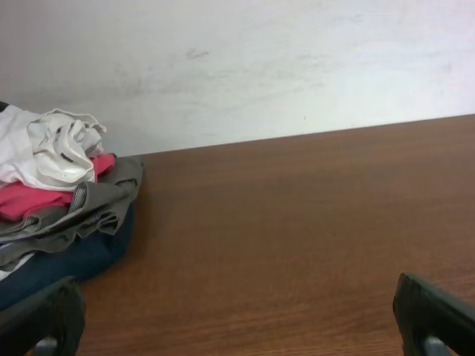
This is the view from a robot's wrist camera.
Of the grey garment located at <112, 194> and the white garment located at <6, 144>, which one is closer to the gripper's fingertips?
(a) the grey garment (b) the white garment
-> a
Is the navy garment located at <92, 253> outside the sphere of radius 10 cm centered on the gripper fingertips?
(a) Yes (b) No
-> a
